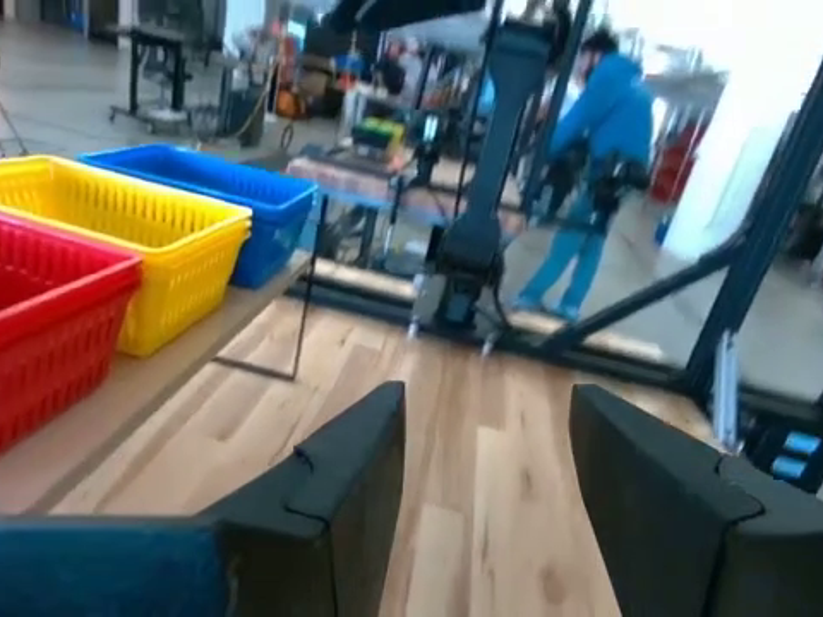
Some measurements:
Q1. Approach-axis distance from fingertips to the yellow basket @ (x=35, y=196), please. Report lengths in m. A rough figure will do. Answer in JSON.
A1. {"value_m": 0.28}

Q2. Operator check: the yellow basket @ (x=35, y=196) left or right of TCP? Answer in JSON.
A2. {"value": "left"}

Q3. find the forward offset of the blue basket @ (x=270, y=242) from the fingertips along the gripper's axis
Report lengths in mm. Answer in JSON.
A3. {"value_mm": 312}

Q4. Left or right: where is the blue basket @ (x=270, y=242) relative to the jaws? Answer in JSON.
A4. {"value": "left"}

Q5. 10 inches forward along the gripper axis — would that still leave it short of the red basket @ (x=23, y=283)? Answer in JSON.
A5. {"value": false}

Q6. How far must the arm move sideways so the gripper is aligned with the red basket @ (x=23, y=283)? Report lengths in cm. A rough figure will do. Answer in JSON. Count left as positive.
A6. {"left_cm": 22}

